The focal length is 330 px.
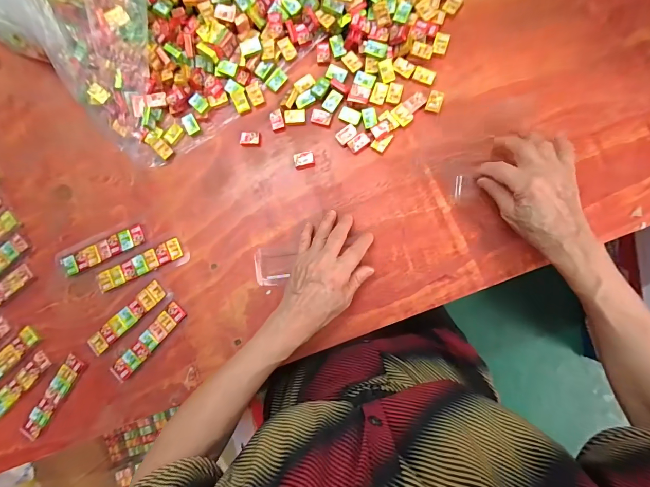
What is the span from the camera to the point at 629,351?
30.8 cm

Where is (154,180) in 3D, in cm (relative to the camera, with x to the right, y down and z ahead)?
(-23.0, -8.5, 44.8)

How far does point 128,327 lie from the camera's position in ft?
1.43

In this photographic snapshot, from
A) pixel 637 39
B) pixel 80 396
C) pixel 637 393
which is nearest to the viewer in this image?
pixel 637 393

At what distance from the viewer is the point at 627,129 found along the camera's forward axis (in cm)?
38.0

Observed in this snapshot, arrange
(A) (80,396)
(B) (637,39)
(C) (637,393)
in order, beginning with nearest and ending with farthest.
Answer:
(C) (637,393), (B) (637,39), (A) (80,396)

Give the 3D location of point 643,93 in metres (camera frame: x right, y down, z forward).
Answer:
(0.365, -0.172, 0.381)

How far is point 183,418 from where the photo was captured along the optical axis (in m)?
0.34

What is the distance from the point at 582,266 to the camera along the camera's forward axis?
1.038ft

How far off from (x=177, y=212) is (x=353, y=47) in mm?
310

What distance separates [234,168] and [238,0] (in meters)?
0.20

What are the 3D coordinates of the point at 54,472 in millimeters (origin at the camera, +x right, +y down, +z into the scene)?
(-483, 410, 594)

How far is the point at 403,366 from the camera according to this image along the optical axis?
1.295 ft

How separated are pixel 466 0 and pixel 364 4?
0.12m

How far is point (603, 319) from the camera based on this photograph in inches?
12.42

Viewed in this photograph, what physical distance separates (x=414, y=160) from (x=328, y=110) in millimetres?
124

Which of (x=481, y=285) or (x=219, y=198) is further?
(x=219, y=198)

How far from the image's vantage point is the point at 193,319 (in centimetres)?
42.9

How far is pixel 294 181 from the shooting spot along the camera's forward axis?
0.42 meters

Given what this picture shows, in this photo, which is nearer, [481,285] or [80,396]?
[481,285]

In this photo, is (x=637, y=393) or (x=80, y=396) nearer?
(x=637, y=393)

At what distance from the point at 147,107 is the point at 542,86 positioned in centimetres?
48.8

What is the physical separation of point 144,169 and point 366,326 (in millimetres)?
357
